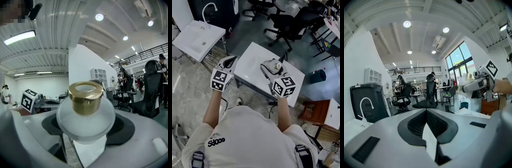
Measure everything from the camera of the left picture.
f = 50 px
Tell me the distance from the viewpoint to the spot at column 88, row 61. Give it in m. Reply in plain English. The distance from the camera to the spot at column 88, row 61 is 2.55 metres.
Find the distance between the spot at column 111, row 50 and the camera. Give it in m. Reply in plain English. The depth of the spot at column 111, row 50 is 4.86 metres.
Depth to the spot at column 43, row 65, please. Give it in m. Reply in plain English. Looking through the camera, the spot at column 43, row 65 is about 2.64 metres away.
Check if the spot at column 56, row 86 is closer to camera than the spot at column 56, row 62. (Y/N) N
